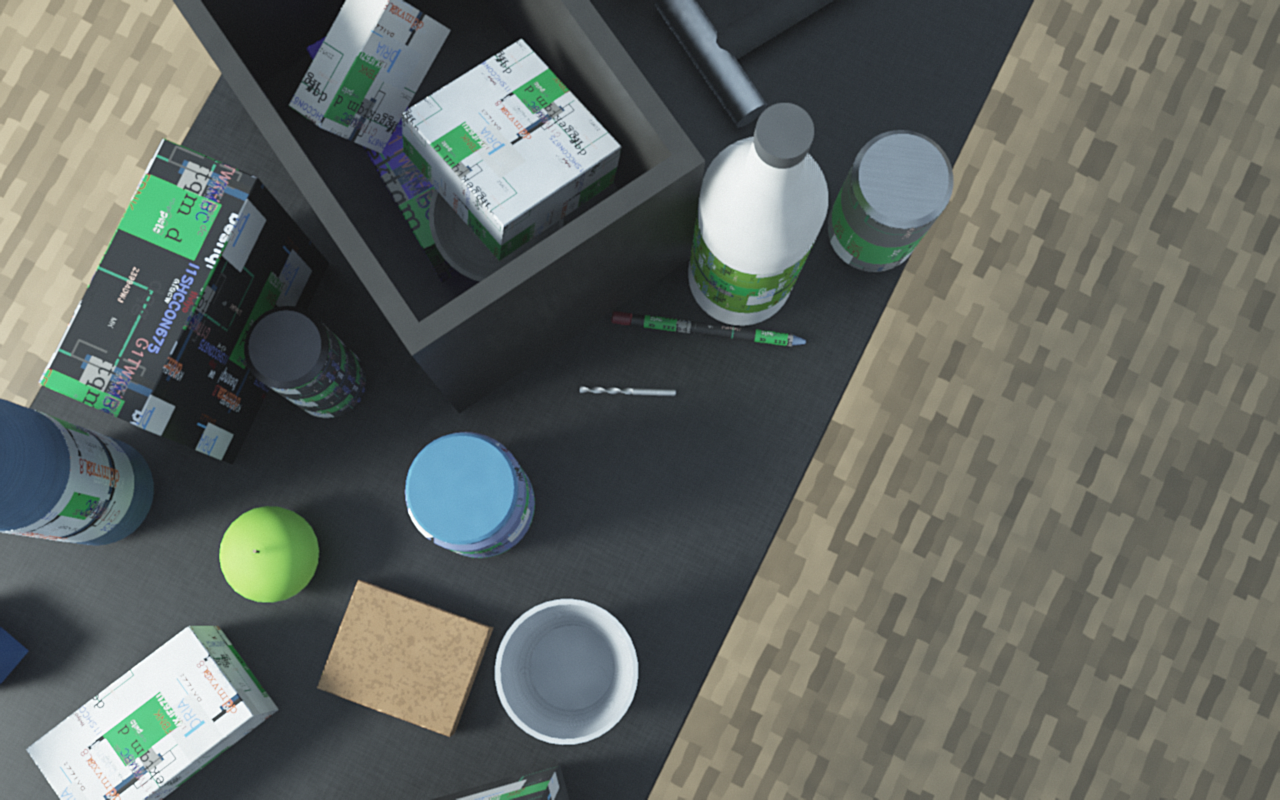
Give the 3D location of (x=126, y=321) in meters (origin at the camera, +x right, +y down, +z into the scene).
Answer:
(-0.296, -0.045, 0.817)

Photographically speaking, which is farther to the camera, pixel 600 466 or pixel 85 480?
pixel 600 466

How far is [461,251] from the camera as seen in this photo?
0.925m

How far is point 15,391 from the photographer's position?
1855 mm

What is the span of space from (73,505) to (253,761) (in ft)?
0.735

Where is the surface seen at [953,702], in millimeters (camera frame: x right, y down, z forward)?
(397, 383, 1798)

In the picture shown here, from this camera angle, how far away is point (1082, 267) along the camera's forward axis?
188.9 centimetres

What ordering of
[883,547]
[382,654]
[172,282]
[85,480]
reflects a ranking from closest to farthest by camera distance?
[172,282] < [85,480] < [382,654] < [883,547]

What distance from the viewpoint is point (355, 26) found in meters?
0.875

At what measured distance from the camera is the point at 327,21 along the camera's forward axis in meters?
1.023

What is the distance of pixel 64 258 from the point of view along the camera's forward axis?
1.883 m

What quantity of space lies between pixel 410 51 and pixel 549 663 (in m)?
0.420

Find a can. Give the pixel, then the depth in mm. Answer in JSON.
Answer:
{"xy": [889, 200], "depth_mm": 910}

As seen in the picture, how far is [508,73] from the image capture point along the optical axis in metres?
0.882

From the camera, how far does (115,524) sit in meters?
0.955

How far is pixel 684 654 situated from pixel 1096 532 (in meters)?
1.017

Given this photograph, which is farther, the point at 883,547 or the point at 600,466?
the point at 883,547

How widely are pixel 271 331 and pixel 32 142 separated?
1221 mm
